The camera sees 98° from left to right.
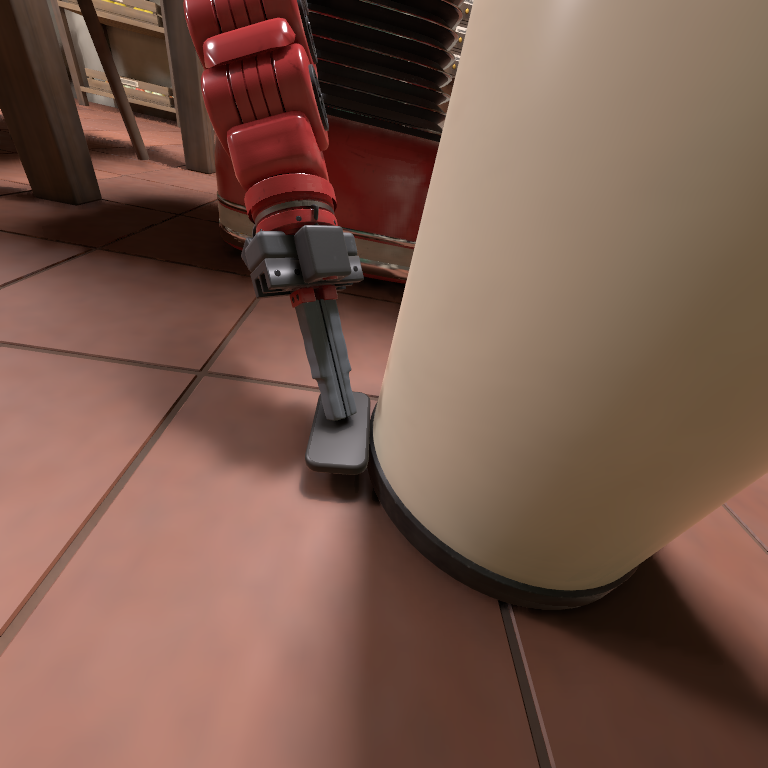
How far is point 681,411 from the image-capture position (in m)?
0.123

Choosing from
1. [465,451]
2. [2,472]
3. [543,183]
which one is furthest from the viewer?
[2,472]

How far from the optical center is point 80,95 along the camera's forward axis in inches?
85.47

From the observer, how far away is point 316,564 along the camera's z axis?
219 millimetres

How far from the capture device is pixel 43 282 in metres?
0.424

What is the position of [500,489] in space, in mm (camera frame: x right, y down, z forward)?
(62, 56, 175)

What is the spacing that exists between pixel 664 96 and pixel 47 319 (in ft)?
1.730

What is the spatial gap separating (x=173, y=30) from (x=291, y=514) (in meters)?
1.438

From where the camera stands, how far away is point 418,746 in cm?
16.2

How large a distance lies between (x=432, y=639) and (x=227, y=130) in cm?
36.4

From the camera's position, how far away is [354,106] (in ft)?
1.762

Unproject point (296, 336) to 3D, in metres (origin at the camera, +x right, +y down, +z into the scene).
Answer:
(-0.116, -0.063, 0.438)

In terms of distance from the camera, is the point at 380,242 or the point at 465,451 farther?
the point at 380,242

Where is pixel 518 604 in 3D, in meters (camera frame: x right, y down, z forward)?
(0.089, 0.146, 0.219)

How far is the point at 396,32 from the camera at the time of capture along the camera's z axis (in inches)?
23.29

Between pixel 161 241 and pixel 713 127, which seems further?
pixel 161 241

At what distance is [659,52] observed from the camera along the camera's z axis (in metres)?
0.087

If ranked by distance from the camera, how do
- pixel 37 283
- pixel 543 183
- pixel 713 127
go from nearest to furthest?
pixel 713 127 < pixel 543 183 < pixel 37 283

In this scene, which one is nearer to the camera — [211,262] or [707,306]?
[707,306]

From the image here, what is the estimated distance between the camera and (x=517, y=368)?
0.143 m

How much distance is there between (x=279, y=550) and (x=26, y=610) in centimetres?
12.8

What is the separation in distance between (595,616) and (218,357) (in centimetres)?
40.8
